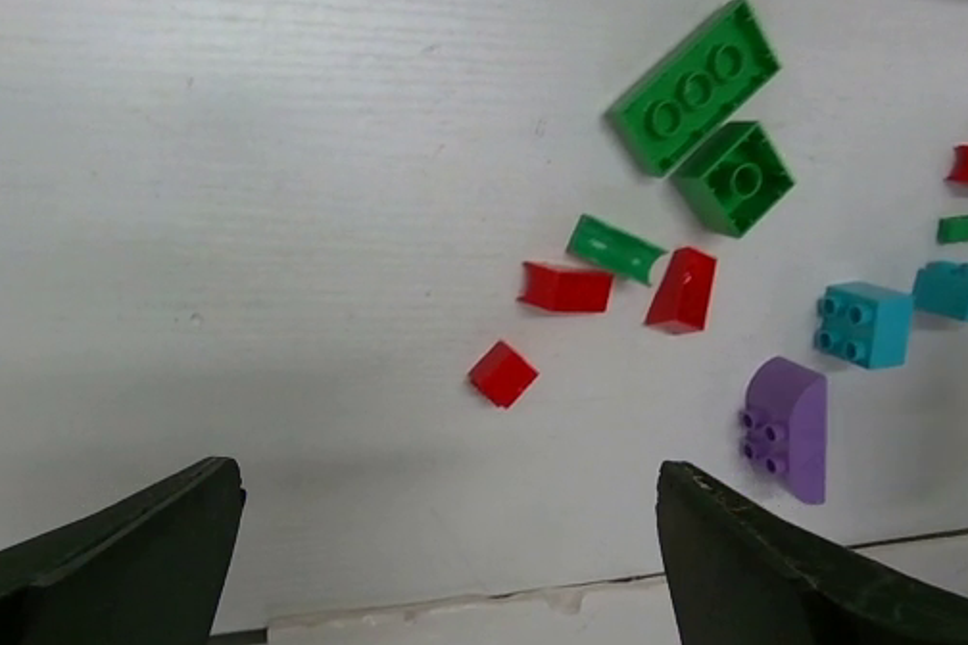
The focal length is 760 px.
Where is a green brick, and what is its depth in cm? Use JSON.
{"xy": [719, 68], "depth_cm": 28.2}
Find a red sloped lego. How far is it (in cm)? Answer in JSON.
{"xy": [559, 288], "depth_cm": 28.4}
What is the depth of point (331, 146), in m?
0.261
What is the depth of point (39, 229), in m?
0.243
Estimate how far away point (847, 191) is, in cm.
33.0
